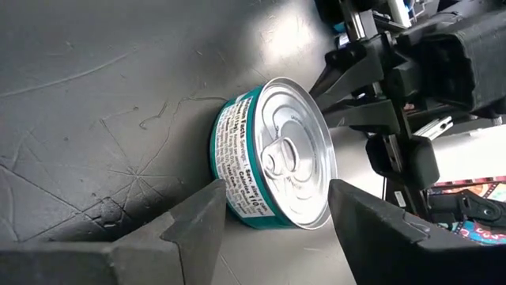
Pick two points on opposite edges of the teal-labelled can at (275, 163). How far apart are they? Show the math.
Actual size ≈ 7.5 cm
Edge pixels: (243, 94), (307, 229)
Apparent size = sqrt((307 - 243)^2 + (229 - 94)^2) = 149 px
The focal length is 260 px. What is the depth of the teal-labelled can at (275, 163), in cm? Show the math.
Distance from the camera = focal length * actual size / apparent size = 260 * 7.5 / 149 = 13.1 cm
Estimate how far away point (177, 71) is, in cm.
12.4
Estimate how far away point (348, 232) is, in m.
0.089
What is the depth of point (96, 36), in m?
0.097
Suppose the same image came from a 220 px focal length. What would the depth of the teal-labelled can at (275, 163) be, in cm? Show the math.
Distance from the camera = focal length * actual size / apparent size = 220 * 7.5 / 149 = 11.1 cm
